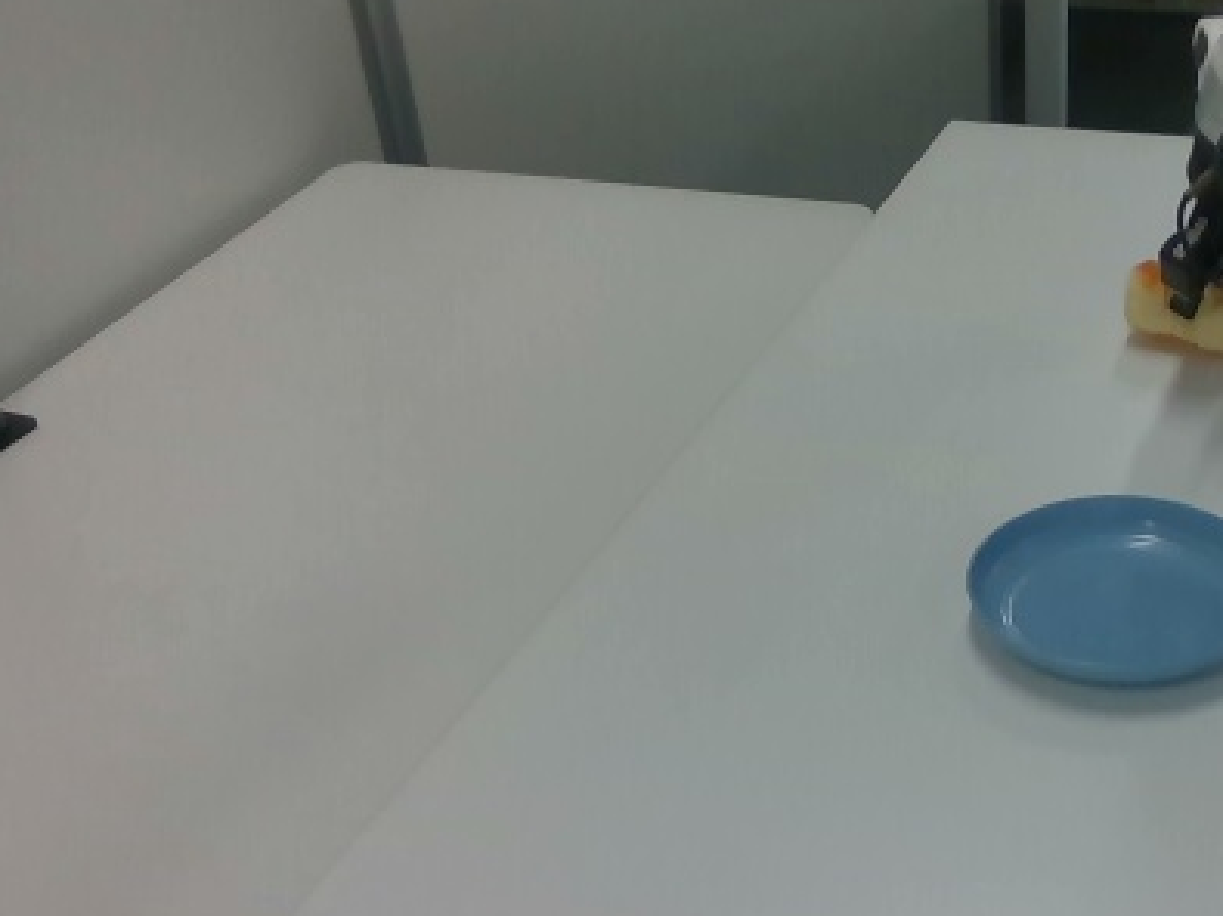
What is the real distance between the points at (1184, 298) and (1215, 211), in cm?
10.1
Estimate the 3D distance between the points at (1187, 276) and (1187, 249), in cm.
2.5
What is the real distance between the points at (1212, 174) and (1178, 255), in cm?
6.3
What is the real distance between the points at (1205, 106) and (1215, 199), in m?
0.073
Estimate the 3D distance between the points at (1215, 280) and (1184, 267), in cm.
11.0
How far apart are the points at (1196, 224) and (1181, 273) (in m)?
0.038
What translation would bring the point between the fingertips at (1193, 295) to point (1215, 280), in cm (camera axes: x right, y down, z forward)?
1.6, -1.2, -0.4
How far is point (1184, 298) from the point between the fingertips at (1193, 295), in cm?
3.7
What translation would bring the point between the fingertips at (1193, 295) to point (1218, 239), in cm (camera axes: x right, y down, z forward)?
0.2, -2.6, -8.8
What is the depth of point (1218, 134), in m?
1.319
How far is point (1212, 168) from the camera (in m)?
1.352
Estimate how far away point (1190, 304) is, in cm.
147.4
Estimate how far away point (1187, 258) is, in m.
1.385
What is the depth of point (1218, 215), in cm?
137.9
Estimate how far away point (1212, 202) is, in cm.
137.1
